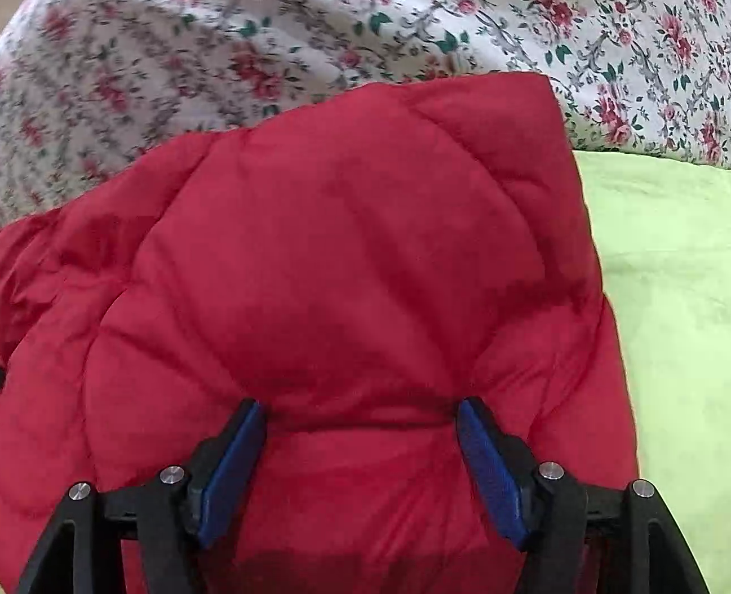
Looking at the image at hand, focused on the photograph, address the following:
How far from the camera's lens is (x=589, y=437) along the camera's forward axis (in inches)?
3.58

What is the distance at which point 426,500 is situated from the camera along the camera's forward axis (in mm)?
92

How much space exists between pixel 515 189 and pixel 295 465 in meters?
0.12

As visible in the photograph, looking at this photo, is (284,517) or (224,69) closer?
(284,517)

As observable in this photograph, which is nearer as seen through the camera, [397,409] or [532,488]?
[532,488]

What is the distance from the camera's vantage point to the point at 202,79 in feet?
0.71

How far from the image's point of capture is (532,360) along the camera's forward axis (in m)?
0.11

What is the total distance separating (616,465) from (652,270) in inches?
5.76

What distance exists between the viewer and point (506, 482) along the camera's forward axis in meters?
0.07

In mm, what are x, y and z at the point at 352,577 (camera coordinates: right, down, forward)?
(-3, 82, 77)

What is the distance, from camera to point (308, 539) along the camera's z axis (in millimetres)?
84

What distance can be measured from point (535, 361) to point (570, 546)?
70 millimetres

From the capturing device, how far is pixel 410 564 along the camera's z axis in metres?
0.08

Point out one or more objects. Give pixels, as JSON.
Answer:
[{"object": "lime-green sheet", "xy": [703, 322]}]

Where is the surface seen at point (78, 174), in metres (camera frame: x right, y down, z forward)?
(-0.318, -0.142, 0.272)

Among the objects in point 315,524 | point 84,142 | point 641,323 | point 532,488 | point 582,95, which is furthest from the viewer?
point 84,142

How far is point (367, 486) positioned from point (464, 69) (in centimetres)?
25.8

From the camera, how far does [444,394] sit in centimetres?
10.8
